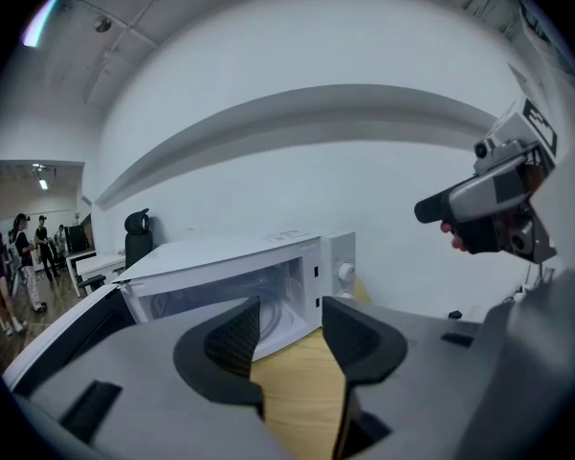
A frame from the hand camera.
The point at (256,284) sits 49.3 cm from the camera.
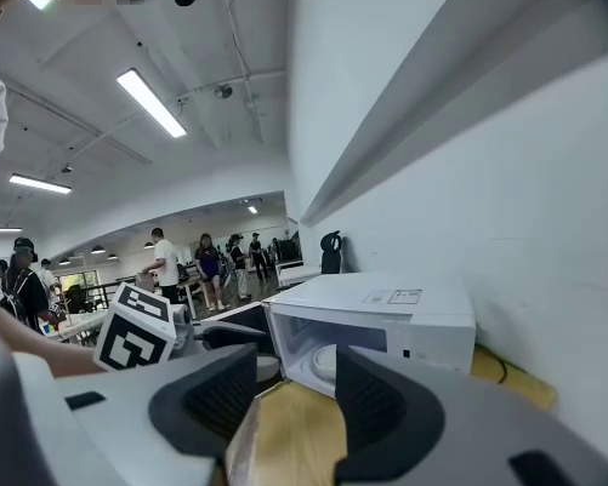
The point at (148,158) sits 290.1 cm from the camera.
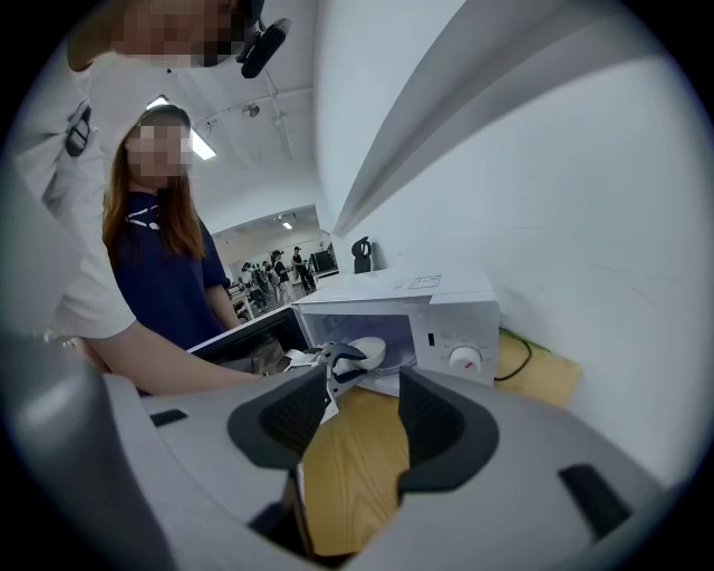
The point at (321,137) sits 160.2 cm from the camera.
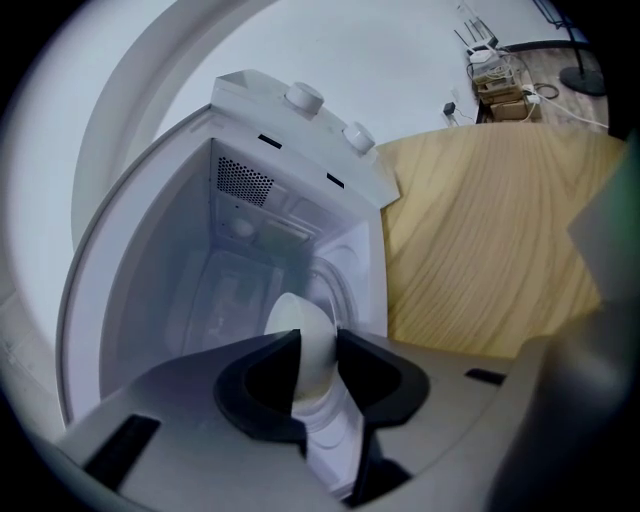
The point at (198,298) sits 25.3 cm from the camera.
